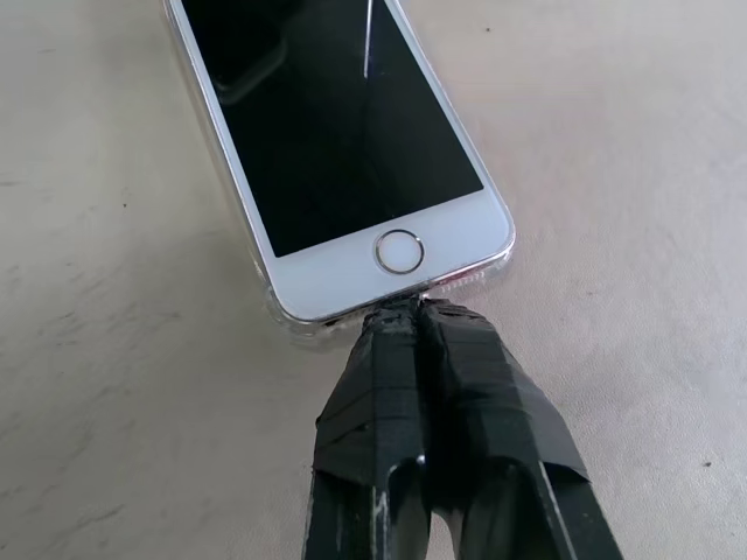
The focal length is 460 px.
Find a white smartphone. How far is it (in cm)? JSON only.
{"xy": [371, 203], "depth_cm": 10.6}
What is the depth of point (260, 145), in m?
0.109
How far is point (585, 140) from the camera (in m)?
0.133
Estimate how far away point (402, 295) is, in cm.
10.3
